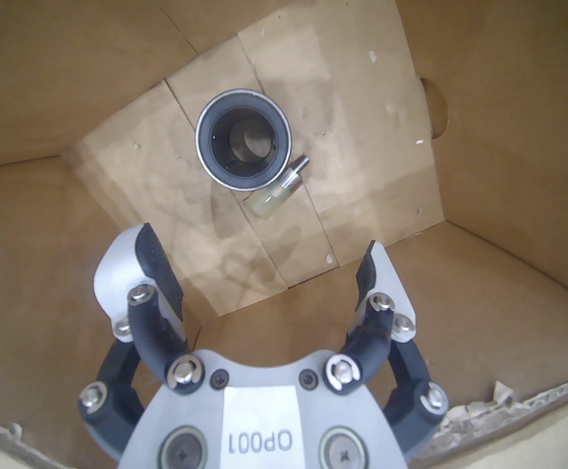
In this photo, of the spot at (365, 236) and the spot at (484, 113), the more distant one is the spot at (365, 236).
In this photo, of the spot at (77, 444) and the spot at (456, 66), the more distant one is the spot at (456, 66).
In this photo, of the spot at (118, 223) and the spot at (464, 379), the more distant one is the spot at (118, 223).
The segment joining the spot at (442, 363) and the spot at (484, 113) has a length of 0.15 m.
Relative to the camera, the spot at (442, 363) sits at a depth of 0.12 m.
